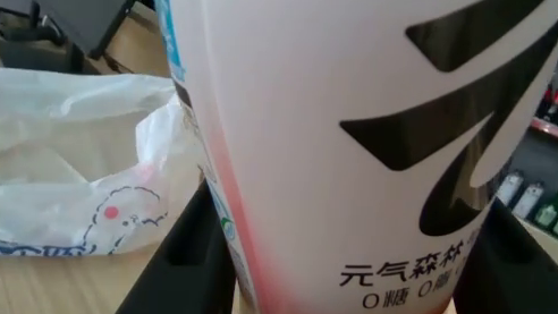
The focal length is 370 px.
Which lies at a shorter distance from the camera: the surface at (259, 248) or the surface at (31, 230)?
surface at (259, 248)
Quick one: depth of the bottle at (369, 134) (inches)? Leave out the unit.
2
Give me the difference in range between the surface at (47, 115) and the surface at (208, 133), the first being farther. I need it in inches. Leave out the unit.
16
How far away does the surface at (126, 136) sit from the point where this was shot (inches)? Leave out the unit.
19
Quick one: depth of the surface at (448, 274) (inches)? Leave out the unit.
3
